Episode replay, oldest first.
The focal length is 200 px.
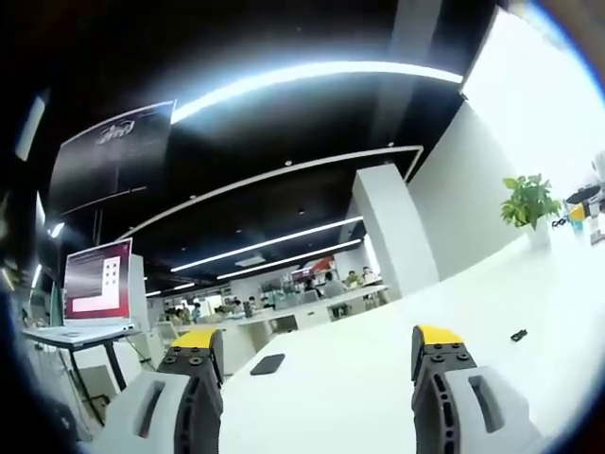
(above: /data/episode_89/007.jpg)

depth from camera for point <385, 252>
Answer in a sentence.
Point <385, 252> sits about 2.51 m away.
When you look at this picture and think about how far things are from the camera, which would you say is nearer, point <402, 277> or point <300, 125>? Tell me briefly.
Point <300, 125>.
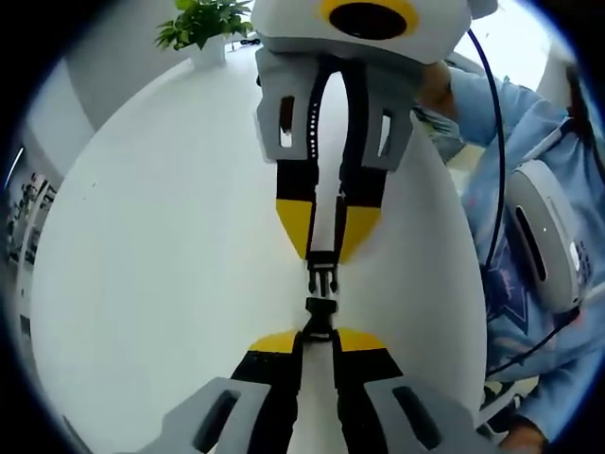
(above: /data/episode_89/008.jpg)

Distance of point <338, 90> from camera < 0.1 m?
No
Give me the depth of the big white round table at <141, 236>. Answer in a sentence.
It's roughly 0.15 m from the lens.
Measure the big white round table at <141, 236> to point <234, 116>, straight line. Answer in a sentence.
I get 0.21 m.
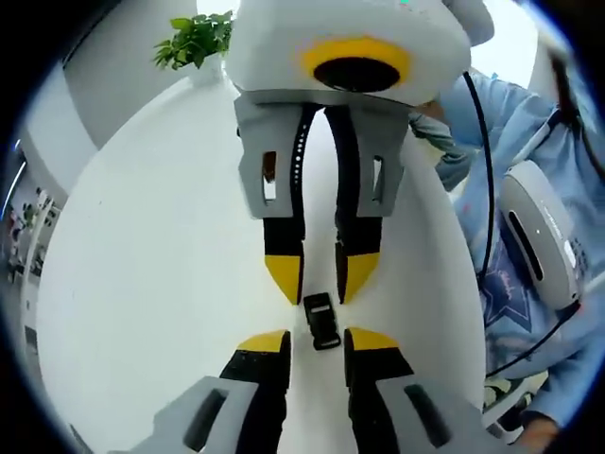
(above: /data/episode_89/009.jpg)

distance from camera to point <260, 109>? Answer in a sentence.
The depth is 0.07 m.
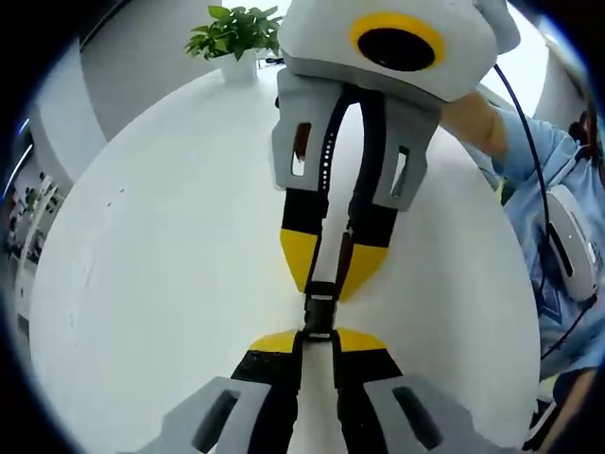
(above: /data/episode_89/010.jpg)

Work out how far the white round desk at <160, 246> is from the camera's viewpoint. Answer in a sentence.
It's about 0.16 m away.
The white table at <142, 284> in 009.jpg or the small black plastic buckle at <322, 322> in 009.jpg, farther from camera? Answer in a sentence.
The white table is the more distant one.
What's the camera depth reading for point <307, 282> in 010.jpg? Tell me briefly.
About 0.12 m from the camera.
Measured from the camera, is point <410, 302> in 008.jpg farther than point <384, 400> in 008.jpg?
Yes
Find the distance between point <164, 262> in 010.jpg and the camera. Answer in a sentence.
I'd say 0.15 m.
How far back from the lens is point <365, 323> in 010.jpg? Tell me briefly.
Depth: 0.13 m.
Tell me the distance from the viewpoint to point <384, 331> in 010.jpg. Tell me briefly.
0.12 m, roughly.
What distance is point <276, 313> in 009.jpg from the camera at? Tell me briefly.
Depth: 0.14 m.
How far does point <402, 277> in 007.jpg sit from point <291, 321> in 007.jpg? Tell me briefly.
1.70 m or so.
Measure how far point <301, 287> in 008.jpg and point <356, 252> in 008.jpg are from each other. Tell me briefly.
Close to 0.05 m.
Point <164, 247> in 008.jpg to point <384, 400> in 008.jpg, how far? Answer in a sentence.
I get 0.20 m.
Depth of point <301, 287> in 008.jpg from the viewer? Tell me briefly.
Somewhere near 0.14 m.
